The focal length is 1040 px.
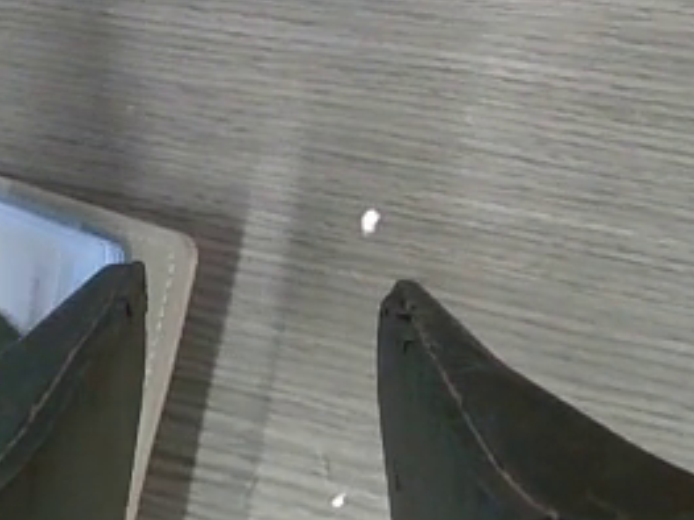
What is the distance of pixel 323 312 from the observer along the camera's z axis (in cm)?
22.9

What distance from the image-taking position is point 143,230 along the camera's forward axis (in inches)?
8.94

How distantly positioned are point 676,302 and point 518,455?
0.448ft

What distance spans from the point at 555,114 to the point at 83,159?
108 mm

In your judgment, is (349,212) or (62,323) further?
(349,212)

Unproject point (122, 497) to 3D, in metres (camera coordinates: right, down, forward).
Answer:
(-0.028, 0.029, 0.129)

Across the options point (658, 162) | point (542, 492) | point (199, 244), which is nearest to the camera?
point (542, 492)

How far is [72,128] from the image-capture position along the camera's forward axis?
238 mm

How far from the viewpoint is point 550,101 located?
214 mm

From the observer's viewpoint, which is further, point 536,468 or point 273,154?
point 273,154

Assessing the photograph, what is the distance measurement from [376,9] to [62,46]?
75 mm

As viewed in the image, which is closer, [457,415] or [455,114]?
[457,415]

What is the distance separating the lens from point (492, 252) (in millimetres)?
219

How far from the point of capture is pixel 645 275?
213 mm

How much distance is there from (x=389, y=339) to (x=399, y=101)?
9.8cm

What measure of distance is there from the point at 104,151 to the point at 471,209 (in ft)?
0.28

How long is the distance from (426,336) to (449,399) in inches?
0.80

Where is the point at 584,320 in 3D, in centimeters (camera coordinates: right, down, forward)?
(4.8, 1.2, 21.7)

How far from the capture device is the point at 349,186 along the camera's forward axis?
0.23 meters

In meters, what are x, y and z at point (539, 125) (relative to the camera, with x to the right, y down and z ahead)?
(0.039, -0.028, 0.215)

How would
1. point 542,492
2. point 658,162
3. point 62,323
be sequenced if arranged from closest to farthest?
point 542,492 → point 62,323 → point 658,162

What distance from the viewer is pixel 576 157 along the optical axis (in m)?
0.21

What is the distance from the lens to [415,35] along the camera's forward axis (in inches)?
8.61
